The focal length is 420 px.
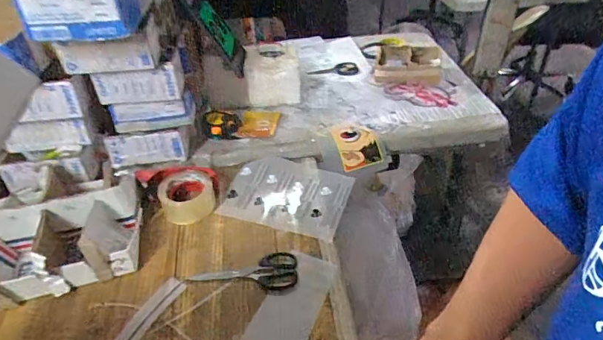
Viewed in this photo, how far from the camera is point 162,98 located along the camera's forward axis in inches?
32.98

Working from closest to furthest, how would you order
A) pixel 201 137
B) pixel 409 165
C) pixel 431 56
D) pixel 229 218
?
pixel 229 218, pixel 201 137, pixel 431 56, pixel 409 165

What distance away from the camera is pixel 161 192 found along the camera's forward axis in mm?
833

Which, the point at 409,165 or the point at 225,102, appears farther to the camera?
the point at 409,165

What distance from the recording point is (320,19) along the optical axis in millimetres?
2440

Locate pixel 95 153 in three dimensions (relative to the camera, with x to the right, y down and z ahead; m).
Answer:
(-0.415, -0.035, 0.859)

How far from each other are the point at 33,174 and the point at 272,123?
0.503 meters

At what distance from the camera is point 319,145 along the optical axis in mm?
982

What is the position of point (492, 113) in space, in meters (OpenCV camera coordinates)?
(0.484, -0.143, 1.054)

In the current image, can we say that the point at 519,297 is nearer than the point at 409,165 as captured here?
Yes

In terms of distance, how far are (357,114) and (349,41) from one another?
438 mm

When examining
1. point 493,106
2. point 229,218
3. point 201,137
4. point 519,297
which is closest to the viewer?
point 519,297

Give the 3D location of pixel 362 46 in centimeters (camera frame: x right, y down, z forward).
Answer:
(19.9, -40.5, 136.1)

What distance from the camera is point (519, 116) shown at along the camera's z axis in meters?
2.477

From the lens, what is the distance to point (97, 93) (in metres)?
0.802

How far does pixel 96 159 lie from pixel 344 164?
20.37 inches

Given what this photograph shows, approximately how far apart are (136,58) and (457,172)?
1.250 m

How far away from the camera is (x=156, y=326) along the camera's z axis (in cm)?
66.2

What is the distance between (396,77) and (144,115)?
2.212 feet

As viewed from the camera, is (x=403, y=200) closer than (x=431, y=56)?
No

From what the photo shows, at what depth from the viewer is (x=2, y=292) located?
0.673 meters

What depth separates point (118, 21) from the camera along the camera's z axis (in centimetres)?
63.1

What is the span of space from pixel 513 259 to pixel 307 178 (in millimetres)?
545
